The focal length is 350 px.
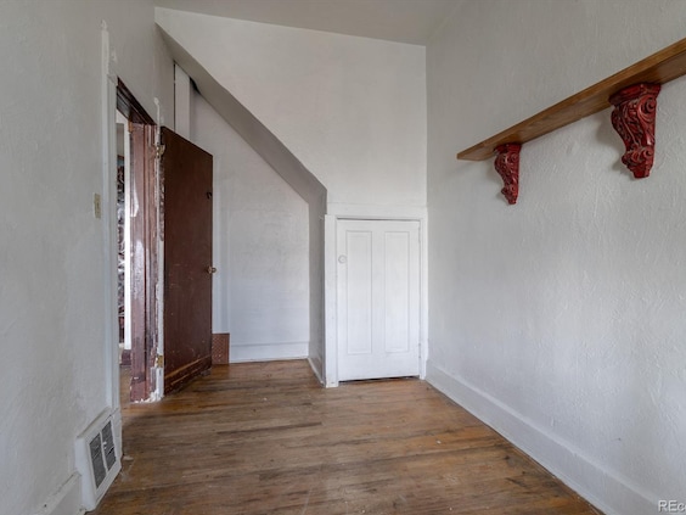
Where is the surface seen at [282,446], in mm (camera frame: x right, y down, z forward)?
(-354, 1110, 2051)

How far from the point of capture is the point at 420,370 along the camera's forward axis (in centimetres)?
314

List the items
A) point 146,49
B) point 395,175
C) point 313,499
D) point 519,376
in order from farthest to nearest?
point 395,175 > point 146,49 > point 519,376 > point 313,499

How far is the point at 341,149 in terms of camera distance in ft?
9.79

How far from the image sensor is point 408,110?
3129 millimetres

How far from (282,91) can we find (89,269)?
2.02 meters

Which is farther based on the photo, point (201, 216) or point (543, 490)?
point (201, 216)

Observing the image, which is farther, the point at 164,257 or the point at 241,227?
the point at 241,227

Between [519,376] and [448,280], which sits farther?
[448,280]

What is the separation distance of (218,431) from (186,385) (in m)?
0.94

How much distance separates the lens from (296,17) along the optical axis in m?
2.80

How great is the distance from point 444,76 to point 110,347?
3033mm

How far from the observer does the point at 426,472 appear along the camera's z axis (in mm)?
1786

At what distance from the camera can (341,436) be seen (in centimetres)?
216

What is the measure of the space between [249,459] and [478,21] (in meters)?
3.17

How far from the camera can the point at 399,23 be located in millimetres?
2837

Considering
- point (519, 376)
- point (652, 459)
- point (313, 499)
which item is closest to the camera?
point (652, 459)

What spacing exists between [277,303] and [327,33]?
8.64ft

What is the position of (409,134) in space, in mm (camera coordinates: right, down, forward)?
(601, -1114, 3130)

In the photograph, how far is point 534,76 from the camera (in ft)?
6.25

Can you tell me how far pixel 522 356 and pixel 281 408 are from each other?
1.69 m

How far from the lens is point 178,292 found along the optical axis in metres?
2.89

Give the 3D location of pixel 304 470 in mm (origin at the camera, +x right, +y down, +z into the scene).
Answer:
(-200, 1112, 1818)
